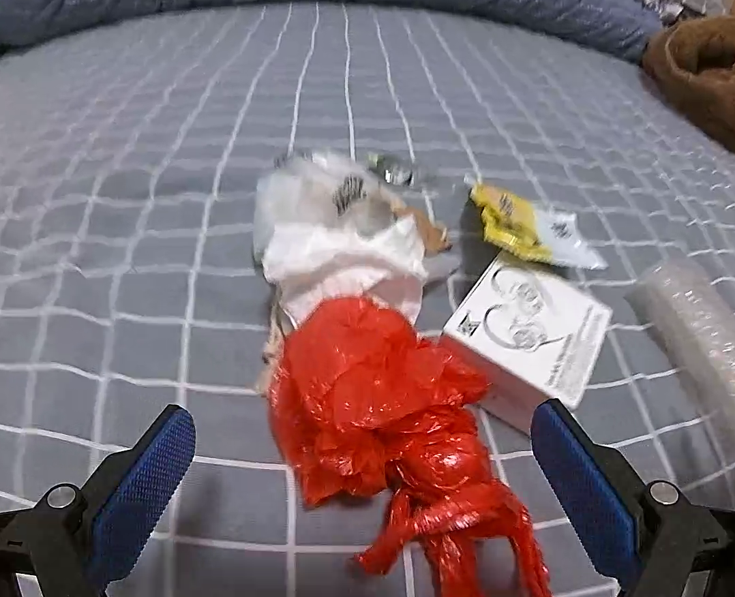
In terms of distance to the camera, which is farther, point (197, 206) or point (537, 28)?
point (537, 28)

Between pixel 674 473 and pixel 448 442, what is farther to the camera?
pixel 674 473

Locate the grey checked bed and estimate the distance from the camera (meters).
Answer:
[91,229], 0.245 meters

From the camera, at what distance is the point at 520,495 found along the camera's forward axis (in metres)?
0.168

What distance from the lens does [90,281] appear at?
215 millimetres

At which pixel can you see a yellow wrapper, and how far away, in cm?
[508, 216], 24.4 cm

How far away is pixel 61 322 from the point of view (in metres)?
0.192

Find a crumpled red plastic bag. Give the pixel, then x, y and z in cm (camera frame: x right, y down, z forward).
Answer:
(392, 420), at (0.8, 3.9, 13.1)

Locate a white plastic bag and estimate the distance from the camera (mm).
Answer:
[344, 251], 188 mm

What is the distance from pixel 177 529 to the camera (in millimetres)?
140

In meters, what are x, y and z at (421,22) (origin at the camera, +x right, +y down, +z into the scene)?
(0.098, -0.490, 0.624)

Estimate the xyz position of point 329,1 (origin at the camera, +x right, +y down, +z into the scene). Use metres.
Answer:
(-0.071, -0.580, 0.667)

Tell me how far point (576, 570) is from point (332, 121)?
0.372 meters

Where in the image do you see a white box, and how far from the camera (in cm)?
(528, 345), 17.9 cm

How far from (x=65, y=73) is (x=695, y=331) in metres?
0.799

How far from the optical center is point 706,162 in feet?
1.411

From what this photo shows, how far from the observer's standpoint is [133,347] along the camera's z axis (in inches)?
7.56

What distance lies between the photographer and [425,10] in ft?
2.234

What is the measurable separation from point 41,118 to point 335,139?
373 millimetres

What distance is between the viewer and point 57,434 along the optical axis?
0.156 m

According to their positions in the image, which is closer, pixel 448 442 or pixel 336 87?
pixel 448 442

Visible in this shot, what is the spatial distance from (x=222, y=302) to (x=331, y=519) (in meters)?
0.125
